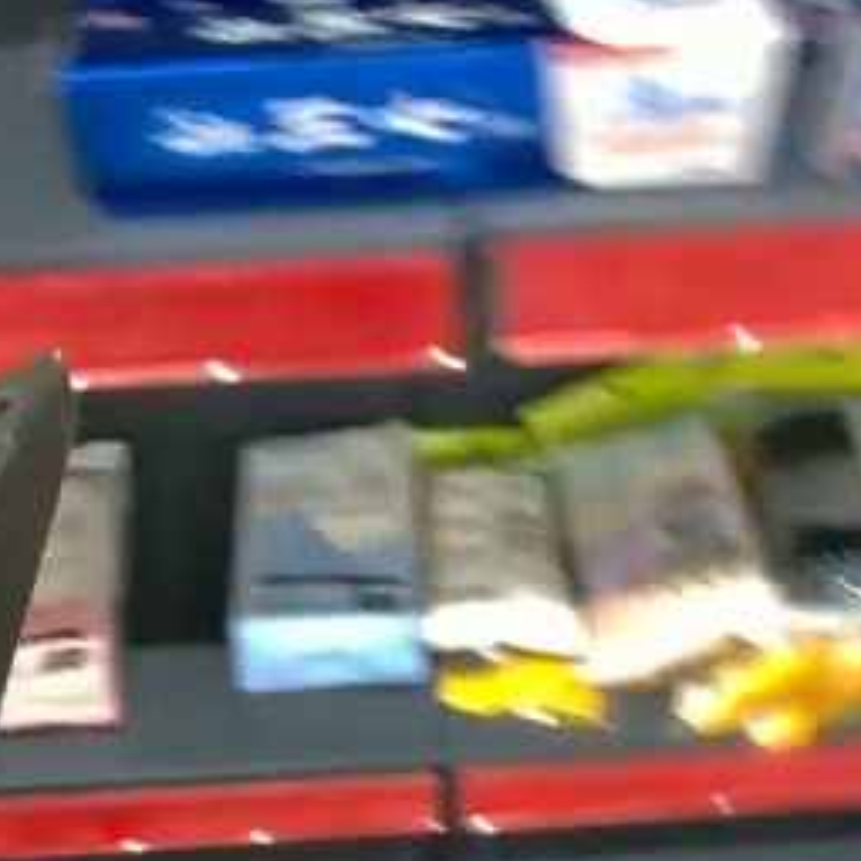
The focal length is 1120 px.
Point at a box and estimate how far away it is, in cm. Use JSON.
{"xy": [325, 525], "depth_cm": 74.3}
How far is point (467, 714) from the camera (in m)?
0.702
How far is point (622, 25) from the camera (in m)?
0.347
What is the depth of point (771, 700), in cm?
65.2
